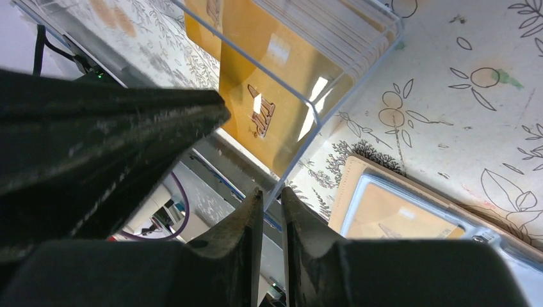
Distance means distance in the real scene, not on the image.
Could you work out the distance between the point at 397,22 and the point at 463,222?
104 mm
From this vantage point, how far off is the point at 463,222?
139 mm
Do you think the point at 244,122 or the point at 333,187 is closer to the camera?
the point at 244,122
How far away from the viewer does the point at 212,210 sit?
523 mm
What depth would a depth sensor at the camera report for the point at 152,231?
751 mm
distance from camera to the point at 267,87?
110 mm
